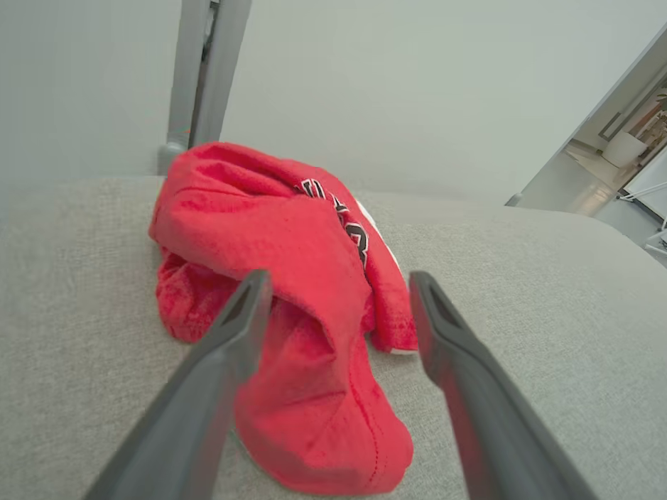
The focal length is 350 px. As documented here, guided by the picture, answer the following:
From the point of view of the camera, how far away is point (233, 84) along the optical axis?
51.4 cm

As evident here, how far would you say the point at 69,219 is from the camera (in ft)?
0.794

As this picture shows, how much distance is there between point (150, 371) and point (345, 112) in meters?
0.560

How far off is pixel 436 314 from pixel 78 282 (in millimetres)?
213

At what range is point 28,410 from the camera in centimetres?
15.3

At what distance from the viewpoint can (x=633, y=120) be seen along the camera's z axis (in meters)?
3.389

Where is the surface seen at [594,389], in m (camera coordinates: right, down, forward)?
(0.208, 0.111, 0.275)

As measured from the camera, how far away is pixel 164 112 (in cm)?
50.1

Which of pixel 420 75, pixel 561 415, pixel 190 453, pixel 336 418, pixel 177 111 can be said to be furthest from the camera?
pixel 420 75

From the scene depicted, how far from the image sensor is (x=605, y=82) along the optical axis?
0.844 metres

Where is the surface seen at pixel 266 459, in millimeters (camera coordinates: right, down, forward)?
(-28, 86, 141)

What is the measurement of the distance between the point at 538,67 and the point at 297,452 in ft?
2.905

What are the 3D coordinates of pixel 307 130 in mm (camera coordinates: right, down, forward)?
(-47, -214, 622)

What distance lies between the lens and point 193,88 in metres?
0.495

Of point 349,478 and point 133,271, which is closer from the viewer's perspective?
point 349,478

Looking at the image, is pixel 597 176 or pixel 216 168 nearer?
pixel 216 168

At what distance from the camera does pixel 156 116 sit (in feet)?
1.639

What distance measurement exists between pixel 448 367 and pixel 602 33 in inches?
38.49

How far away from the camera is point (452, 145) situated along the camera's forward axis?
2.624ft

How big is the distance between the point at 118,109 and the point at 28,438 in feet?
1.510

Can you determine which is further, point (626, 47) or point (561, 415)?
point (626, 47)

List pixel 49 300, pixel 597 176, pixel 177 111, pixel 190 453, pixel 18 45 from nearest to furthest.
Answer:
1. pixel 190 453
2. pixel 49 300
3. pixel 18 45
4. pixel 177 111
5. pixel 597 176

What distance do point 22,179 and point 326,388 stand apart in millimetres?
584
